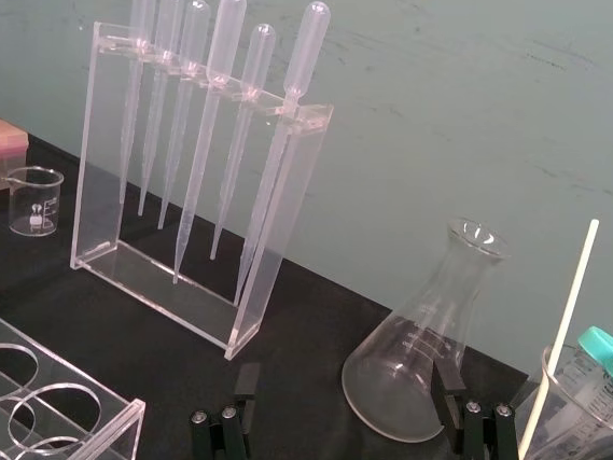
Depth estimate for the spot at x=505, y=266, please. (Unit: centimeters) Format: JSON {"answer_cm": 62}
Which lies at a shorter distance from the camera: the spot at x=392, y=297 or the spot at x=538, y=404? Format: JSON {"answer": "spot at x=538, y=404"}
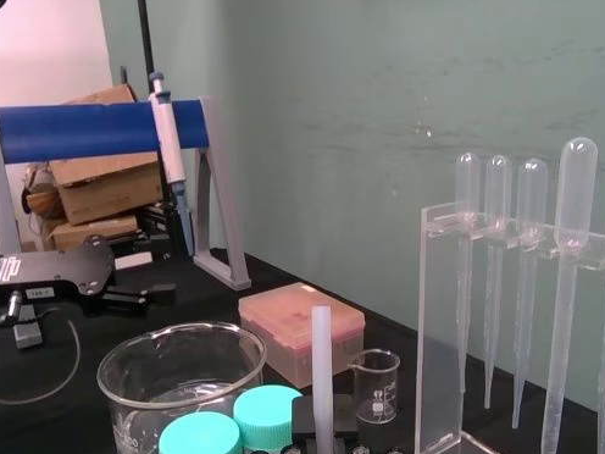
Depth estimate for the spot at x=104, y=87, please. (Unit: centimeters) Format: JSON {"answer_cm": 252}
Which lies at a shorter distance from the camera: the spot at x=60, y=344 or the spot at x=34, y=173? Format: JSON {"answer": "spot at x=60, y=344"}
